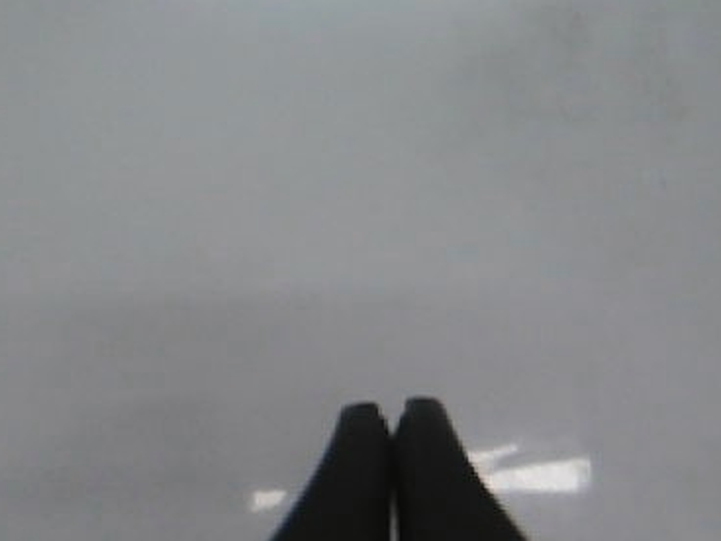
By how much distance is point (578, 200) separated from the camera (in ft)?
0.66

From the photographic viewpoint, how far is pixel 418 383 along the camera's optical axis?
19.4cm

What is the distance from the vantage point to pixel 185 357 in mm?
195

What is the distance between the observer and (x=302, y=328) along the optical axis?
0.20 m

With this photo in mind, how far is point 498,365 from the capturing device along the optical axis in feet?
0.64

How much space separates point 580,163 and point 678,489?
0.07 meters

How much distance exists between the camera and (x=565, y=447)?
7.53 inches

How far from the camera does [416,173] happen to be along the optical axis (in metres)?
0.20

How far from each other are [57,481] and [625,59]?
145mm

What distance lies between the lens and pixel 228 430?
0.19m

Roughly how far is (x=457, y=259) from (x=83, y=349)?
0.08 meters

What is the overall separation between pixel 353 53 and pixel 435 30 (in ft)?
0.06

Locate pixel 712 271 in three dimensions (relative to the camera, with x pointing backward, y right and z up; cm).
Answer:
(-19.7, 7.3, 0.0)

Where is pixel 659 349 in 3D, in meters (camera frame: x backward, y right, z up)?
(-0.194, 0.061, -0.016)

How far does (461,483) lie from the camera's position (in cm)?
9.2

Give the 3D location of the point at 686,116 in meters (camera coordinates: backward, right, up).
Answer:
(-0.203, 0.070, 0.033)

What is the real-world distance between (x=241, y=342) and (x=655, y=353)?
8.4cm
